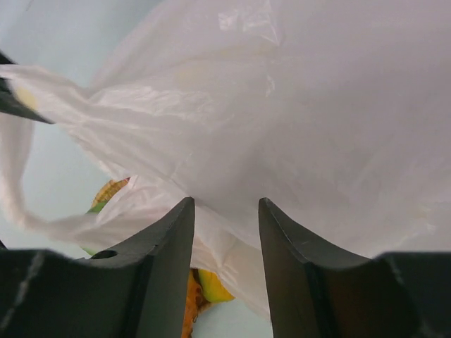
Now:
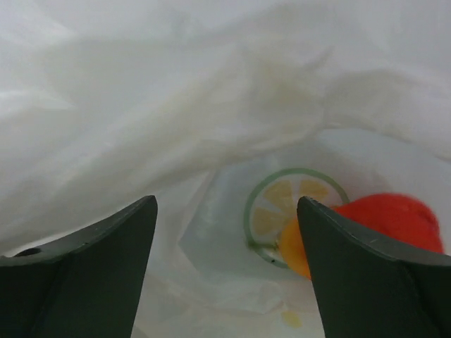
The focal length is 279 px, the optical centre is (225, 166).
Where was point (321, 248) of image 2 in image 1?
on the gripper
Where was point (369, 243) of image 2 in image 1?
on the gripper
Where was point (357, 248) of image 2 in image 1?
on the gripper
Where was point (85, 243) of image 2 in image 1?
on the gripper
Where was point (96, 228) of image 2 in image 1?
on the gripper
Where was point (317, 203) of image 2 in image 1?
on the gripper
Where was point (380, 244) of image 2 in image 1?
on the gripper
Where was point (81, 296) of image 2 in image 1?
on the gripper
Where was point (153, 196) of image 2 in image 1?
on the gripper
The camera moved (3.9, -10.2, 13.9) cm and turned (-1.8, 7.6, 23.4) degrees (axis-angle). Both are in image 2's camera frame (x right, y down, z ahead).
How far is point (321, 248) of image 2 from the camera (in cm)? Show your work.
Same point in image 1: it moves with the camera, so can't triangulate
Depth ≈ 11.5 cm
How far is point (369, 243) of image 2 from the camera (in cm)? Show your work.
Same point in image 1: it moves with the camera, so can't triangulate
Depth ≈ 8.4 cm
